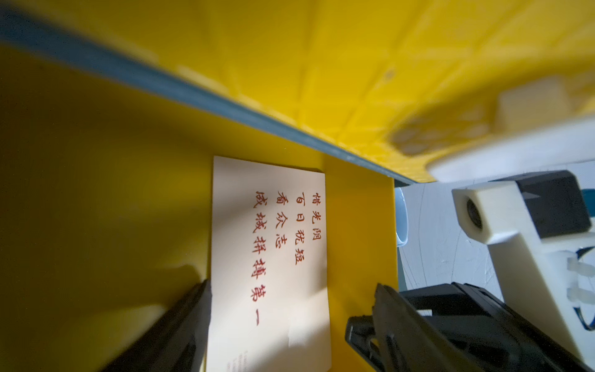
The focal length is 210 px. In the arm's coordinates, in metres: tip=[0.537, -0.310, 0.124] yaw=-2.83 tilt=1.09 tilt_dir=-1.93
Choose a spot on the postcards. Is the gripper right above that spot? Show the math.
Postcards: at (270, 238)
Spot straight below the gripper: (253, 291)
Error right in the picture ≈ 0.008 m
Error up in the picture ≈ 0.026 m
Picture right, in the arm's axes = (cos(yaw), sin(yaw)) = (cos(-2.83), sin(-2.83)) = (-0.952, -0.307)
Picture up, in the arm's axes = (-sin(yaw), cos(yaw)) = (0.307, -0.952)
Move = error right × picture right + error up × picture up = 0.008 × (-0.952, -0.307) + 0.026 × (0.307, -0.952) = (0.000, -0.027) m
New position = tip + move = (0.537, -0.310) + (0.000, -0.027) = (0.537, -0.337) m
Length of the move = √(0.000² + (-0.027)²) = 0.027 m
Lined up (within 0.02 m)? 0.027 ≥ 0.02, so no
